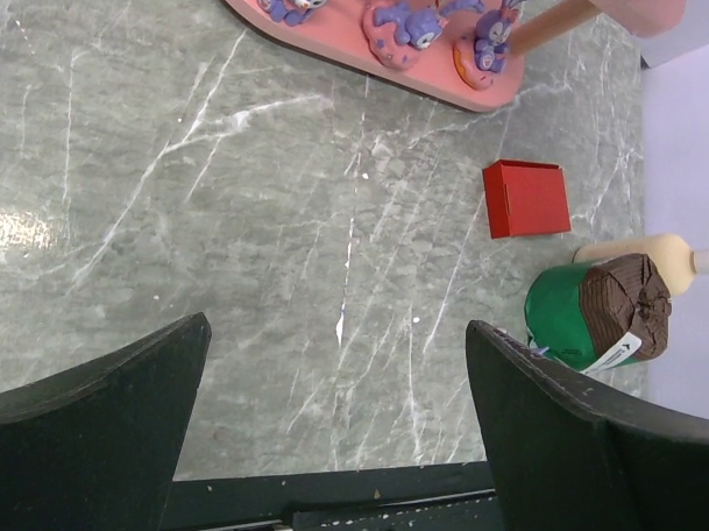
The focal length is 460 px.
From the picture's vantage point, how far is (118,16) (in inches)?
12.02

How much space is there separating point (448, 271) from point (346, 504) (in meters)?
0.238

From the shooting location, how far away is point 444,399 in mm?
446

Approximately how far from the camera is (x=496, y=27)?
43.6cm

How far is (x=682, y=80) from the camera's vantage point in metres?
0.810

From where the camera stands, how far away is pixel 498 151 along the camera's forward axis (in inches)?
21.35

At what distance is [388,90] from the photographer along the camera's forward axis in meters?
0.445

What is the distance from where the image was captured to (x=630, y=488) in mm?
60

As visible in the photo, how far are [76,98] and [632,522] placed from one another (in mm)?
340

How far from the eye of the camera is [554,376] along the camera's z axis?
9.4 cm

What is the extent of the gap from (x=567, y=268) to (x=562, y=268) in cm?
1.0

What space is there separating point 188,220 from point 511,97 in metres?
0.391

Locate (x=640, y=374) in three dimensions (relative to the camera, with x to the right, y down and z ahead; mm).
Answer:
(454, 173, 714)

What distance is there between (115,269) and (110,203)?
4.3cm

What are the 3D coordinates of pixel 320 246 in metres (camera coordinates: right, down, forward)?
(-0.028, -0.016, 0.380)

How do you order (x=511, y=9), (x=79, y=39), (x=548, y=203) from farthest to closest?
1. (x=548, y=203)
2. (x=511, y=9)
3. (x=79, y=39)

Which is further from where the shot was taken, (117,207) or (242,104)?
(242,104)

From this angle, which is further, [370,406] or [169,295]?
[370,406]

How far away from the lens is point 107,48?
0.984 ft

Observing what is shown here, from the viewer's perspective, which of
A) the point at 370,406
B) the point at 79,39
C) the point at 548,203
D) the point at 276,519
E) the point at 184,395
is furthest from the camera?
the point at 548,203

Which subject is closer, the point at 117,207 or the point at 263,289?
the point at 117,207

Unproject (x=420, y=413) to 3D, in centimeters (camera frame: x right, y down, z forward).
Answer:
(6.2, 13.9, 42.5)

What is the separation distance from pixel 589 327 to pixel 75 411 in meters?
0.487
